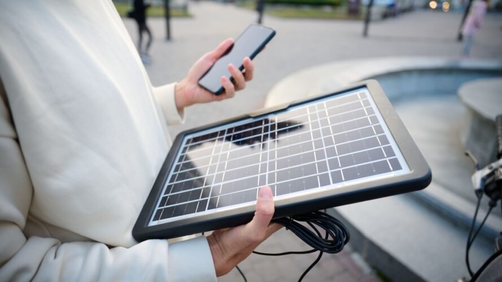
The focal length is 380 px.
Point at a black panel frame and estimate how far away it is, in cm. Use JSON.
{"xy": [291, 203], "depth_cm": 40.5}
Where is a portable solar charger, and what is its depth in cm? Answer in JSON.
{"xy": [284, 161], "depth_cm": 46.4}
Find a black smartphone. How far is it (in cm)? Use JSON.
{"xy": [236, 56], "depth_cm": 65.9}
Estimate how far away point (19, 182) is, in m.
0.39
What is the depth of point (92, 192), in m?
0.42
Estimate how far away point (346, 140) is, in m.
0.45
